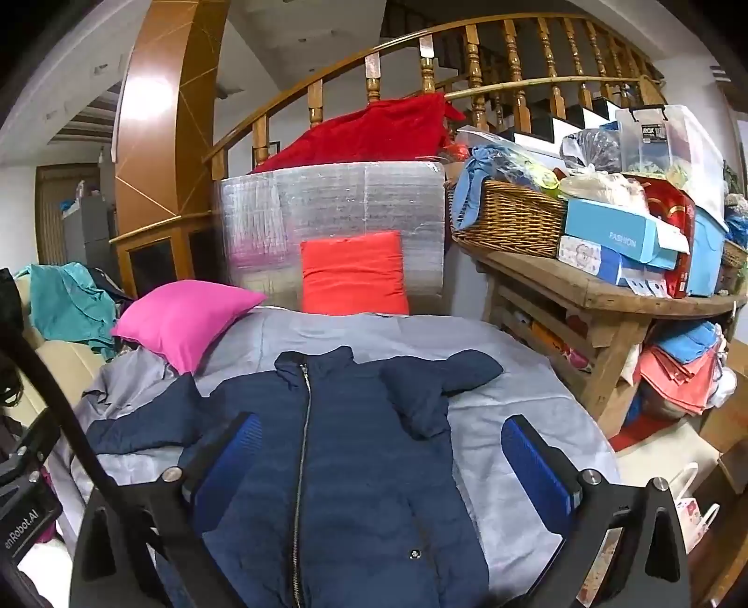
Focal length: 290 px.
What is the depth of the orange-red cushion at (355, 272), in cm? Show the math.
Real size ≈ 39.8 cm
Edges: (302, 274), (403, 272)
Size in the image = √((403 - 302)² + (274 - 272)²) = 101 px
Depth = focal length × real size / size in the image = 290 × 39.8 / 101 = 114.3 cm
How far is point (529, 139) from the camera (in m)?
1.02
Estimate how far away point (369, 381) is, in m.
0.59
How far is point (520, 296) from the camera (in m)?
1.05
